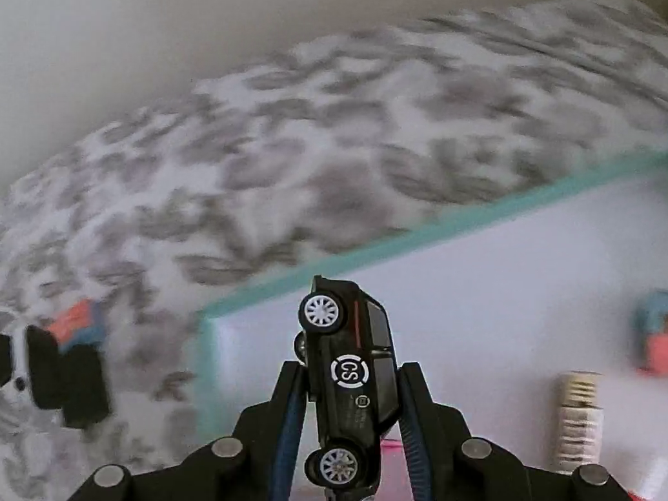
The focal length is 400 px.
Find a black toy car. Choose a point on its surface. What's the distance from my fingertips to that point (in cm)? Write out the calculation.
Where the fingertips would meet: pixel (349, 378), depth ≈ 12.9 cm
Black toy car: pixel (344, 345), depth ≈ 11.0 cm
Forward = object depth - fingertip depth = 11.0 - 12.9 = -1.9 cm
Right of the fingertips ≈ -0.2 cm
Down from the fingertips ≈ -1.5 cm
Total distance = √(forward² + right² + down²) = √((-1.9)² + (-0.2)² + (-1.5)²) = 2.4 cm
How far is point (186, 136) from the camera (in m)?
0.338
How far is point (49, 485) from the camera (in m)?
0.224
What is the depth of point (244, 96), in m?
0.337
